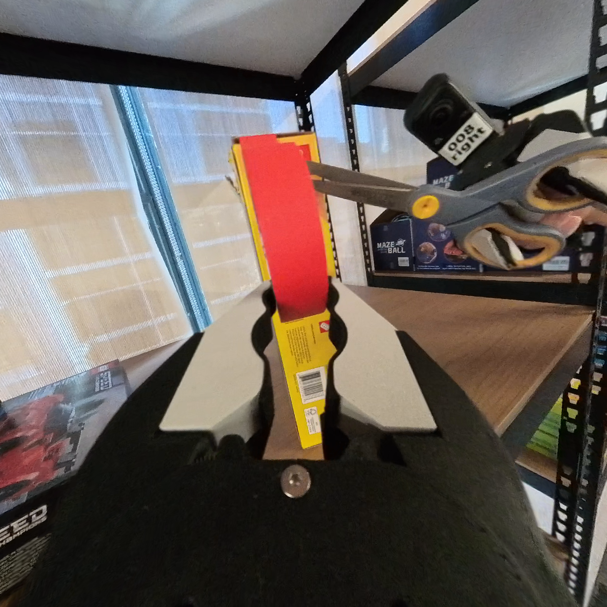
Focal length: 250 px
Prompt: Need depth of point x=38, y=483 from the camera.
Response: The camera is 19.1 centimetres from point x=38, y=483.

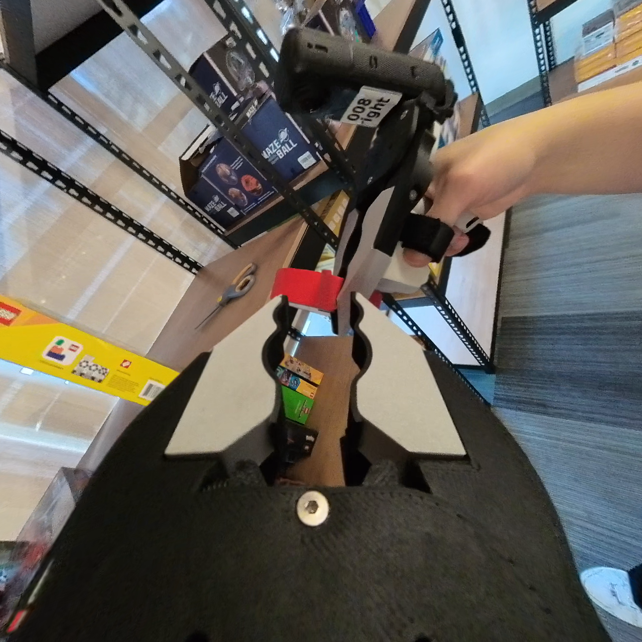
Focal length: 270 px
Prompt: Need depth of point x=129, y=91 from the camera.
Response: The camera is 84.3 centimetres from point x=129, y=91.

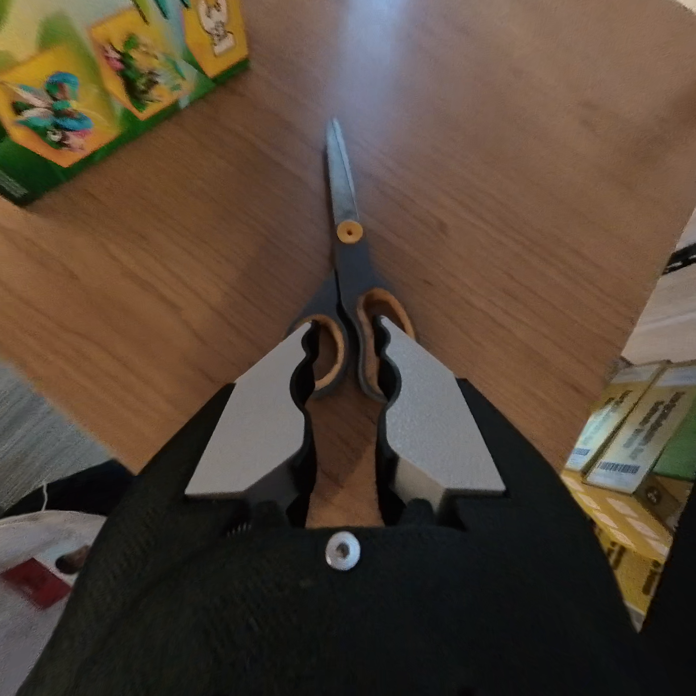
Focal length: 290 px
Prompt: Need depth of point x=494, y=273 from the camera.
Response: The camera is 20.5 centimetres from point x=494, y=273.

